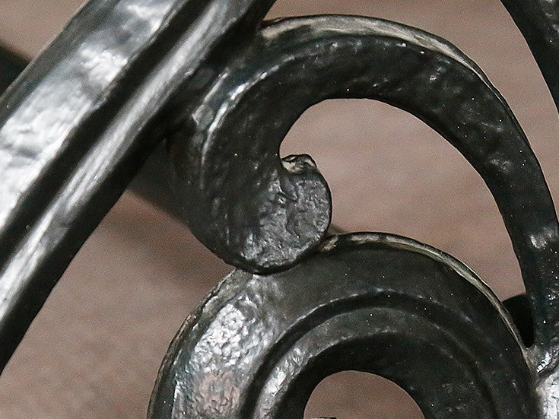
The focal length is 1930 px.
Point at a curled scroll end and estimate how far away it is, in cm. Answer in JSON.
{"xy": [258, 211], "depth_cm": 49.1}
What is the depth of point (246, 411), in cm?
51.1
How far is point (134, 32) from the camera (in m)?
0.473
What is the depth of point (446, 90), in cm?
51.4
